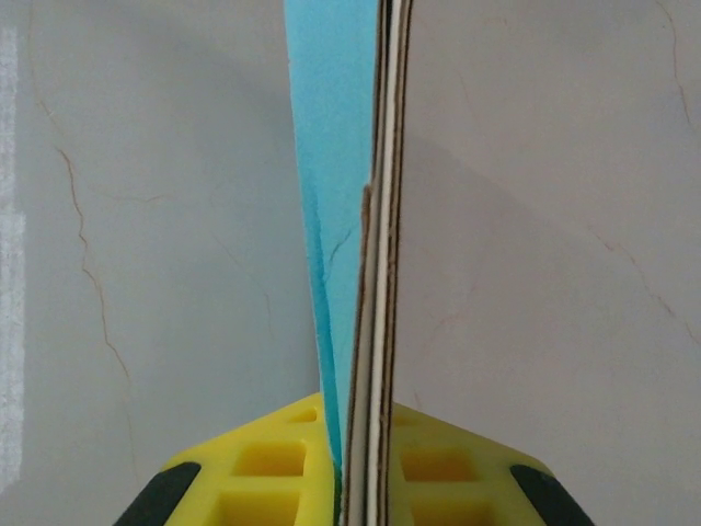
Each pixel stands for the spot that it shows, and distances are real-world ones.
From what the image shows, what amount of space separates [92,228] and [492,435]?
217 millimetres

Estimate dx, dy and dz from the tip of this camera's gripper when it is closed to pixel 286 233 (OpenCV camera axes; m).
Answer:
(-0.030, -0.047, 0.104)

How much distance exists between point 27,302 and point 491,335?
0.212 metres

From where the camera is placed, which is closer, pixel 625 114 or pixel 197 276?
pixel 197 276

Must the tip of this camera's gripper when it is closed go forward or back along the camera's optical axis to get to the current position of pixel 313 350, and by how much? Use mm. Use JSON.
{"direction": "forward", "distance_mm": 105}

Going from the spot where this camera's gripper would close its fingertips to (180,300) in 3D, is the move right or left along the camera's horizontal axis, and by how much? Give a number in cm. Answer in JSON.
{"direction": "left", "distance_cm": 7.3}

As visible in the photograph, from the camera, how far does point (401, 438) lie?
0.238 feet

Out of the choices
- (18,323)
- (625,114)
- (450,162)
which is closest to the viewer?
(18,323)

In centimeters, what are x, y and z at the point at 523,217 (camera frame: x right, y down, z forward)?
(9.6, -2.5, 23.7)

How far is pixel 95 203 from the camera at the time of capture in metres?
0.174

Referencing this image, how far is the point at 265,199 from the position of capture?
0.639 feet

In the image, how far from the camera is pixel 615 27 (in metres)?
0.261

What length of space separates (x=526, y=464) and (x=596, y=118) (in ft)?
0.834

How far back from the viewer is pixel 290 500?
0.058 m

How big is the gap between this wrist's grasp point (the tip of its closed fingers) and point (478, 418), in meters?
0.155

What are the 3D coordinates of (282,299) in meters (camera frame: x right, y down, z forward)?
(-0.030, 0.017, 0.196)

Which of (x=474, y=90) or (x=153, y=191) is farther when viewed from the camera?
(x=474, y=90)

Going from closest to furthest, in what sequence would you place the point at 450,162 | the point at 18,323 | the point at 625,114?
the point at 18,323 → the point at 450,162 → the point at 625,114

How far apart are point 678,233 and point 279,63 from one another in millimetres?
265

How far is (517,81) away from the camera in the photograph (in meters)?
0.238

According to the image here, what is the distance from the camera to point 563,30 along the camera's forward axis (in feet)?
0.817

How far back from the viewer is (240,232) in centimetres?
19.1

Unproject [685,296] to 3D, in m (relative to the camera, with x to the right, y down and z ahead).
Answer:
(0.216, 0.021, 0.274)

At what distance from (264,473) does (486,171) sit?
20.0cm

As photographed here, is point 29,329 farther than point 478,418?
No

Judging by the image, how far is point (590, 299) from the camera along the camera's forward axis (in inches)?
9.86
